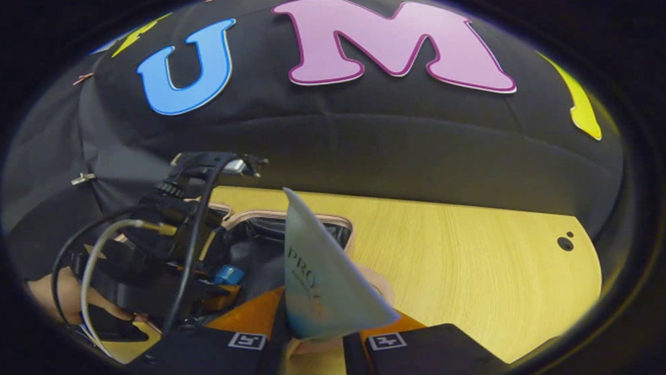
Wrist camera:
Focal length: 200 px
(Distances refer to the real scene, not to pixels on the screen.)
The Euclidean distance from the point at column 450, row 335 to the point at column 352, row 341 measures 0.047 m.
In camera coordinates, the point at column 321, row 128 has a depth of 0.364 m.
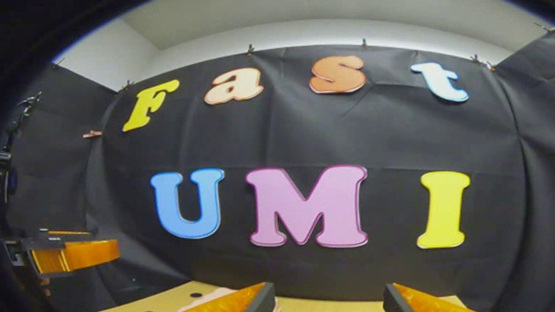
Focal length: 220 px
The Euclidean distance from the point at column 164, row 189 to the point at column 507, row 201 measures 1.312 m.
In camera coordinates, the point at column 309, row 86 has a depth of 0.695 m.
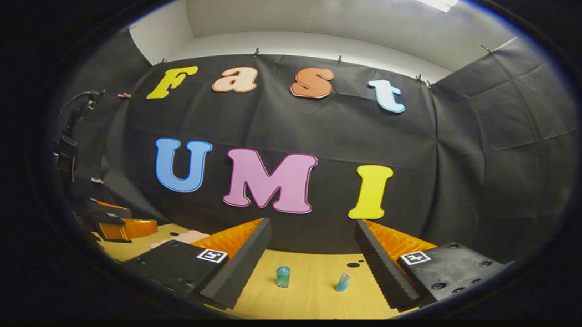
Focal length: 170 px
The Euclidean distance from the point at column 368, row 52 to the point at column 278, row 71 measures 1.048 m.
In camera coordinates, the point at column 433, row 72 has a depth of 0.988 m.
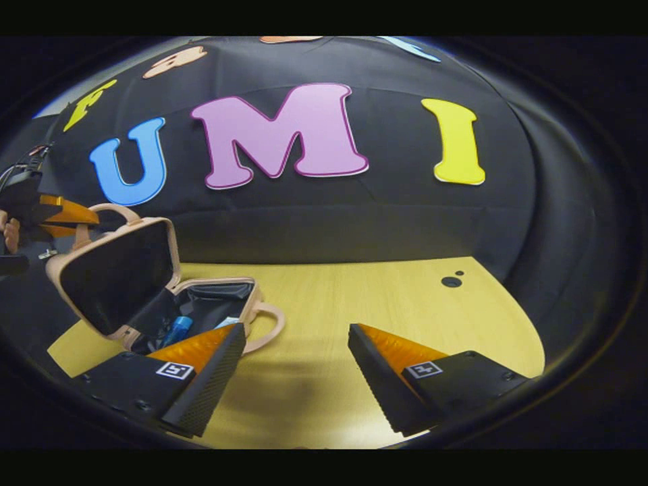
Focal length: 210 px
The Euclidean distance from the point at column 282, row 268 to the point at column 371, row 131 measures 0.476 m.
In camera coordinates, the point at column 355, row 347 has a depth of 0.126 m.
